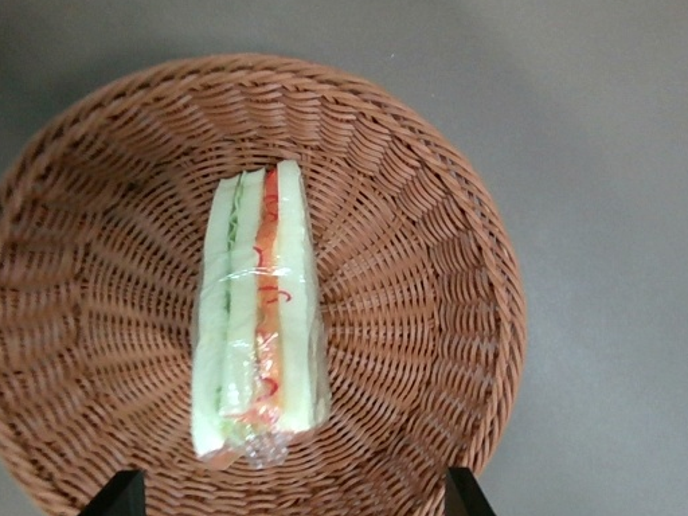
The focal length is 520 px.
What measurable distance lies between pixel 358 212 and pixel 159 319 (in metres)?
0.13

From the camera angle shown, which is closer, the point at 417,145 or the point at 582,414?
the point at 417,145

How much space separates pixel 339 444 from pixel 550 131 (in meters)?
0.24

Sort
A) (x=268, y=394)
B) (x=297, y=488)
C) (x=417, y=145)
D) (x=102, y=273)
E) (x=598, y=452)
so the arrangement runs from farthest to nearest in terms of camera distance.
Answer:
(x=598, y=452) > (x=297, y=488) > (x=102, y=273) > (x=417, y=145) > (x=268, y=394)

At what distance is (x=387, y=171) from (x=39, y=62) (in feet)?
0.69

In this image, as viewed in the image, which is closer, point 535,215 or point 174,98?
point 174,98

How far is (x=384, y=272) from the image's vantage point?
31.1 cm

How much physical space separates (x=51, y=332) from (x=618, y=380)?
35.8cm

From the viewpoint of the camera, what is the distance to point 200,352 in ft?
0.71

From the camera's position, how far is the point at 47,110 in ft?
1.02

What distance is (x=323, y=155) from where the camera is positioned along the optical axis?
0.31 m

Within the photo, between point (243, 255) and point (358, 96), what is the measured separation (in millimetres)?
97

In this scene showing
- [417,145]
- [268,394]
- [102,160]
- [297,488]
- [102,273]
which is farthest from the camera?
[297,488]

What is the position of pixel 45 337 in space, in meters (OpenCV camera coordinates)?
(-0.168, 0.045, 0.299)

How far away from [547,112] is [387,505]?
25.9cm

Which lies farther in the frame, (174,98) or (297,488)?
(297,488)

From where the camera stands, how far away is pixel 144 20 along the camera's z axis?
12.11 inches

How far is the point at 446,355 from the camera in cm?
31.6

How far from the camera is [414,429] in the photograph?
31.9 cm

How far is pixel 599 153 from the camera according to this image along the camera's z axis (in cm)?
32.6

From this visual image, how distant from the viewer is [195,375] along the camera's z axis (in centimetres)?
21.2

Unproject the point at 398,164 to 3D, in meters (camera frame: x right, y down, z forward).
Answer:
(0.030, -0.050, 0.282)

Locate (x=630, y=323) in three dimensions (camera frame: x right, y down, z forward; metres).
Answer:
(0.193, 0.044, 0.340)
